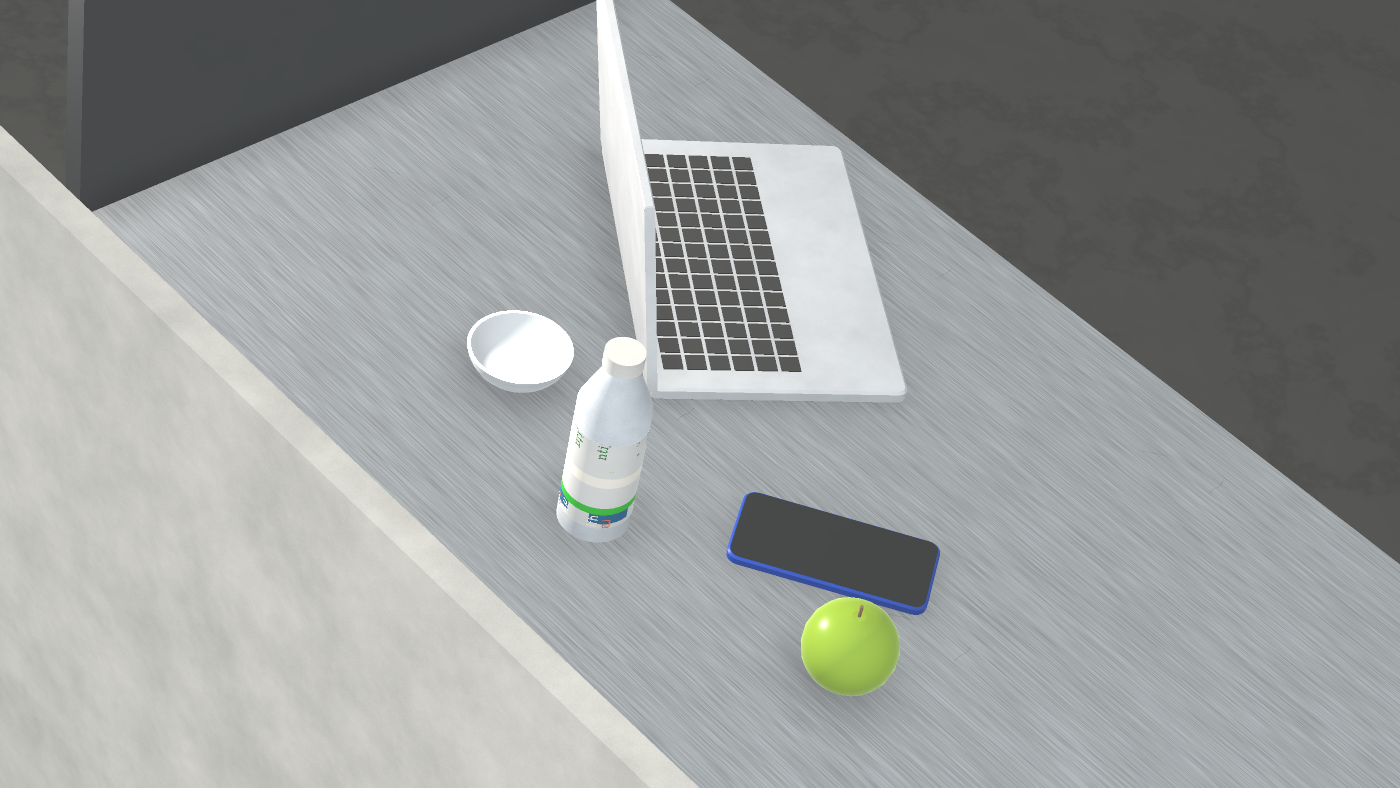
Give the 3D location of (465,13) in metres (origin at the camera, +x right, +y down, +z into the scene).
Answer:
(-0.202, -0.327, 2.514)

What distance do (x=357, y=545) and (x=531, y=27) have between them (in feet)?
3.656

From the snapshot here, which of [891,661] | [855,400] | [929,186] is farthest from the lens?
[929,186]

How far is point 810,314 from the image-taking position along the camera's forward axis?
2.359m

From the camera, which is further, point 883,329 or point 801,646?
point 883,329

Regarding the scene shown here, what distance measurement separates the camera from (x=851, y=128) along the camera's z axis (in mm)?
3740

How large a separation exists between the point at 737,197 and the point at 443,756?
0.956m

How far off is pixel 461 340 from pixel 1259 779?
2.281 feet

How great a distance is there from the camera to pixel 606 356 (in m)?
2.054

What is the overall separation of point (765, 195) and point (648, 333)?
0.282 m

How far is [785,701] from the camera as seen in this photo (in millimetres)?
2072

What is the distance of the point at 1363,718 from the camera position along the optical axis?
215.1 centimetres

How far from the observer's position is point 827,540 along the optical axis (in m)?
2.183

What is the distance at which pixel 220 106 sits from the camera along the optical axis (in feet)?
7.741

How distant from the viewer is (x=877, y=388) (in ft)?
7.571

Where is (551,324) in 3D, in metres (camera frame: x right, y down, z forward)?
(-0.116, -0.054, 2.277)

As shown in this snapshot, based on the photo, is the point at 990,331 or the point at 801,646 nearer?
the point at 801,646
